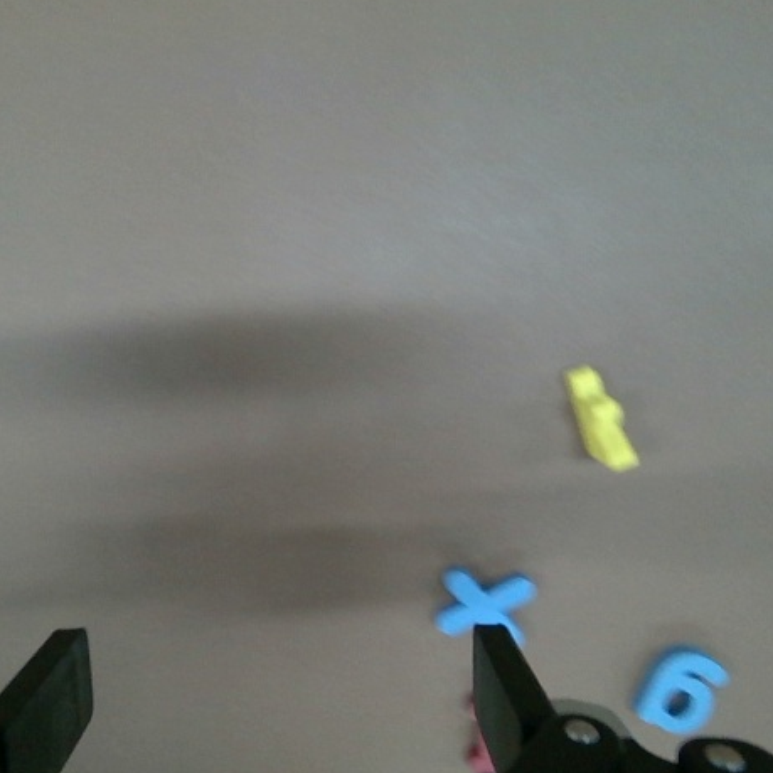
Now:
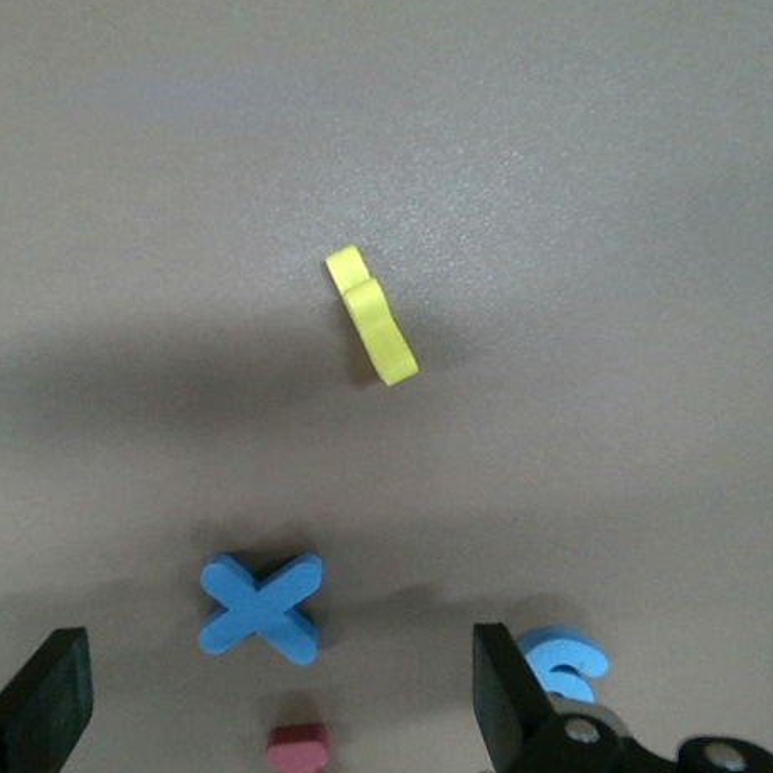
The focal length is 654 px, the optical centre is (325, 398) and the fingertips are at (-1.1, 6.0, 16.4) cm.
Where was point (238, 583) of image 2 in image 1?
[475, 589]
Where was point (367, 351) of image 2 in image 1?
[591, 441]
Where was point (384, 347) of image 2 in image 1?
[611, 445]
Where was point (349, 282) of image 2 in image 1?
[589, 396]
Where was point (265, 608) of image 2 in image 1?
[490, 607]
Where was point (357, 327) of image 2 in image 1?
[583, 422]
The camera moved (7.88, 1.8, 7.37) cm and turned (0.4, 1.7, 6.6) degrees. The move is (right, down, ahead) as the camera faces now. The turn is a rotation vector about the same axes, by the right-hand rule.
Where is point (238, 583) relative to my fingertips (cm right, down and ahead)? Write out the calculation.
In image 1: (475, 589)
Lens distortion: small
With the camera's turn undone = (475, 589) rotated by (-0.4, -1.7, -6.6) degrees = (476, 575)
Parallax in x = 476 − 238 = 238 px
Pixels from centre = 476 − 325 = 151 px
Depth = (focal length × move right − pixels from centre × move ahead) ÷ parallax = (654 × 7.88 − 151 × 7.37) ÷ 238 = (5153.52 − 1112.87) ÷ 238 = 4040.65 ÷ 238 = 17.0 cm
Right of the camera = (x − centre x) × depth ÷ focal length = (238 − 325) × 17.0 ÷ 654 = -2.3 cm
Down from the camera = (y − centre y) × depth ÷ focal length = (583 − 398) × 17.0 ÷ 654 = 4.8 cm
Offset = (right, down, depth) − fingertips = (-2.3, 4.8, 17.0) − (-1.1, 6.0, 16.4) = (-1.2, -1.2, 0.6) cm
Between the fingers? maybe
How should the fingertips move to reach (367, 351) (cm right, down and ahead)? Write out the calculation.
In image 1: (591, 441)
Lens distortion: small
With the camera's turn undone = (591, 441) rotated by (-0.4, -1.7, -6.6) degrees = (572, 416)
Parallax in x = 572 − 367 = 205 px
Pixels from centre = 572 − 325 = 247 px
Depth = (focal length × move right − pixels from centre × move ahead) ÷ parallax = (654 × 7.88 − 247 × 7.37) ÷ 205 = (5153.52 − 1820.39) ÷ 205 = 3333.13 ÷ 205 = 16.3 cm
Right of the camera = (x − centre x) × depth ÷ focal length = (367 − 325) × 16.3 ÷ 654 = 1.0 cm
Down from the camera = (y − centre y) × depth ÷ focal length = (351 − 398) × 16.3 ÷ 654 = -1.2 cm
Offset = (right, down, depth) − fingertips = (1.0, -1.2, 16.3) − (-1.1, 6.0, 16.4) = (2.1, -7.2, -0.1) cm
Between the fingers? no
